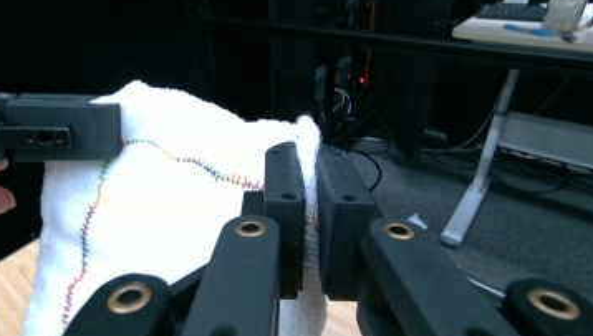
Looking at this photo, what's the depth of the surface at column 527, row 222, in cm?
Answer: The depth of the surface at column 527, row 222 is 144.5 centimeters.
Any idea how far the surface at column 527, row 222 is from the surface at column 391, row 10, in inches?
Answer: As the crow flies, the surface at column 527, row 222 to the surface at column 391, row 10 is 41.9 inches.
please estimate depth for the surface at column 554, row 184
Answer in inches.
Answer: The z-distance from the camera to the surface at column 554, row 184 is 64.9 inches.
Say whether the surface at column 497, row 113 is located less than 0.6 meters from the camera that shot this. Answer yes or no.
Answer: No.
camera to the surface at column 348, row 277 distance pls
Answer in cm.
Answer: The depth of the surface at column 348, row 277 is 8.4 centimeters.
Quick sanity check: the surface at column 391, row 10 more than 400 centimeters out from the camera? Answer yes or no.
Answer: No.
